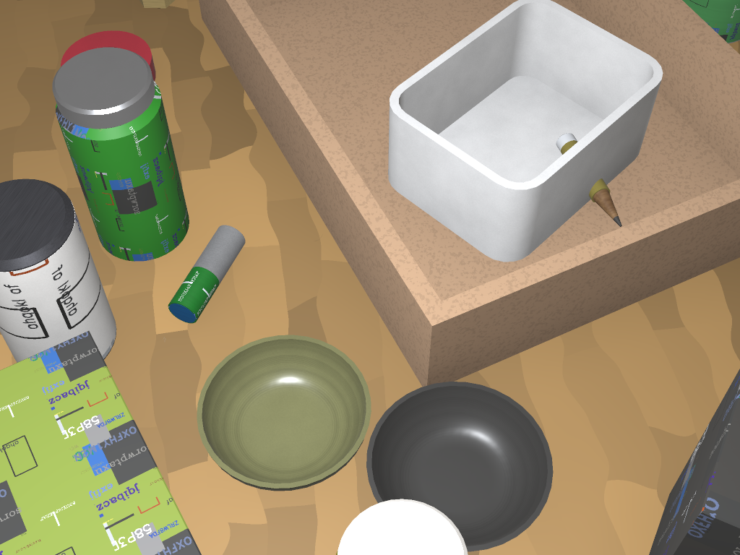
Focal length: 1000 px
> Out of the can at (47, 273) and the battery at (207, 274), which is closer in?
The can
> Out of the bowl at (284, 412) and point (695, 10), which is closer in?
The bowl at (284, 412)
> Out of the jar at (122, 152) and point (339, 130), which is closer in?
The jar at (122, 152)
